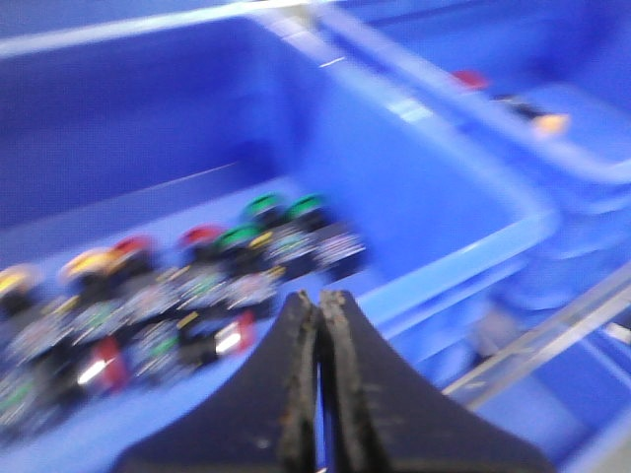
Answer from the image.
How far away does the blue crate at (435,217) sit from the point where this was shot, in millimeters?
326 mm
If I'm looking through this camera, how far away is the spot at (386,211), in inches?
15 in
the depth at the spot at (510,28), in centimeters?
64 cm
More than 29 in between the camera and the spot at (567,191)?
no
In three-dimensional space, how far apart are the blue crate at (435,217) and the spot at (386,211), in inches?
2 in
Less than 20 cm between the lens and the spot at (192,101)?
no
